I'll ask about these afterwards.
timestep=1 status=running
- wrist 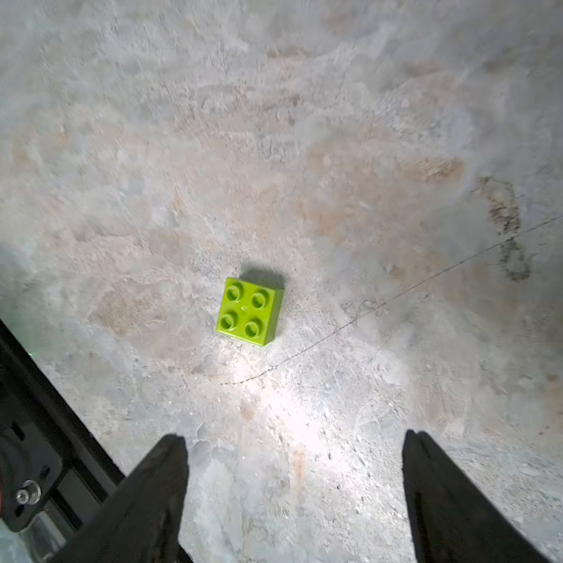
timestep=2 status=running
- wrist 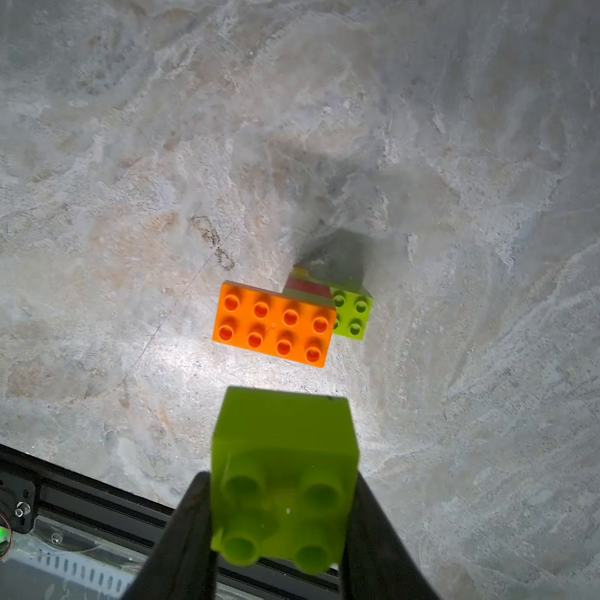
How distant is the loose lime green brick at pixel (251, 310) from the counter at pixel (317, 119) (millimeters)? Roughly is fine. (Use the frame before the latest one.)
around 117 millimeters
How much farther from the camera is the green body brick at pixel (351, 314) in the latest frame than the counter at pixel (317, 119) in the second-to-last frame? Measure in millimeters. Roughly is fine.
36 millimeters
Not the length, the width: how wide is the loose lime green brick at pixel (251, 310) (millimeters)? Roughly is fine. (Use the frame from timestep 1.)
around 35 millimeters
